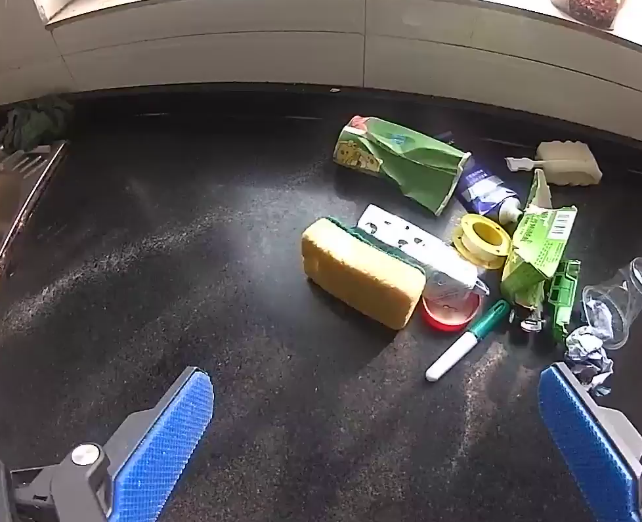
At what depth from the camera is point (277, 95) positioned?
0.460 metres

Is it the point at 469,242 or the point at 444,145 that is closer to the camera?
the point at 469,242

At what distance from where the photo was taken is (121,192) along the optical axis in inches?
17.66

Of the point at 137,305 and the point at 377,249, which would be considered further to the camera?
the point at 137,305

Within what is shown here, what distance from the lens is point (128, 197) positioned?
1.453 feet

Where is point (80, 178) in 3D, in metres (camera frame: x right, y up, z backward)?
(-0.331, 0.109, -0.471)

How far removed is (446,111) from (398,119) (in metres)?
0.059

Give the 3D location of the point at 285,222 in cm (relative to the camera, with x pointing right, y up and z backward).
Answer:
(-3.6, 3.8, -40.4)

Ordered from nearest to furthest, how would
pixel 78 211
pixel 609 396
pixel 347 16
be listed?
pixel 609 396, pixel 347 16, pixel 78 211

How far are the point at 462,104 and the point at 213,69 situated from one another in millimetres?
310

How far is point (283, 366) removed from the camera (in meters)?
0.333

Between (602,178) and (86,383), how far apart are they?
626 mm

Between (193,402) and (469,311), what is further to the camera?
(469,311)

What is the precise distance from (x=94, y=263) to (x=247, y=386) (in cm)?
22.9

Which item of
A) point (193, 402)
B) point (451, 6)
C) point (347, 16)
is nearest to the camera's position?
point (193, 402)

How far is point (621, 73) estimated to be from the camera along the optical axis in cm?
32.1

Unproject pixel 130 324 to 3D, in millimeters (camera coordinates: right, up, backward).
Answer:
(-187, -62, -361)

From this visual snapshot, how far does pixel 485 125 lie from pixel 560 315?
246 mm

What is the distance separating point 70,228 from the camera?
42.9 cm

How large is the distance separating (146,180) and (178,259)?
131mm

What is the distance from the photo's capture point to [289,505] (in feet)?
0.900

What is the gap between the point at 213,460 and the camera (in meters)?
0.296

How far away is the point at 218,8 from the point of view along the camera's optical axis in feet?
1.237
